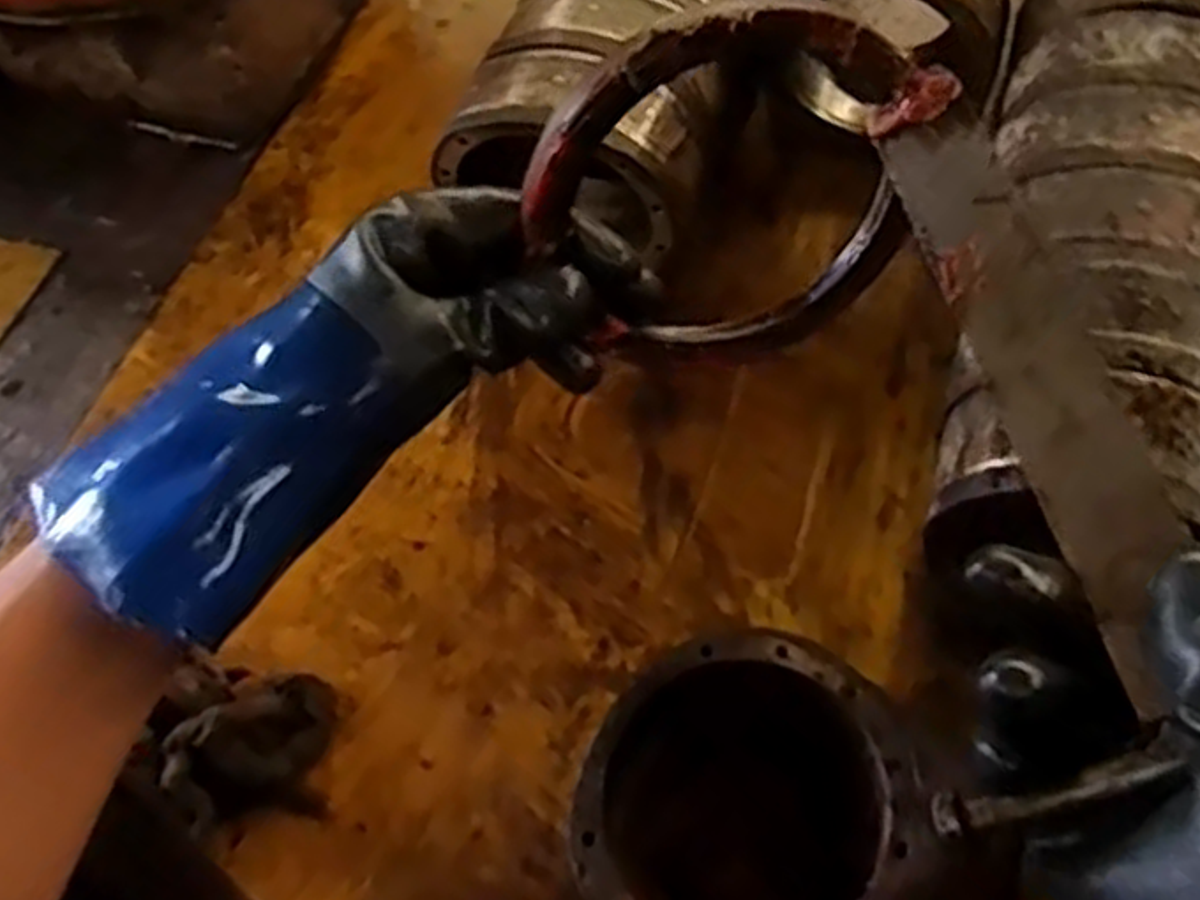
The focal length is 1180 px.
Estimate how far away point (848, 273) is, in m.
0.43
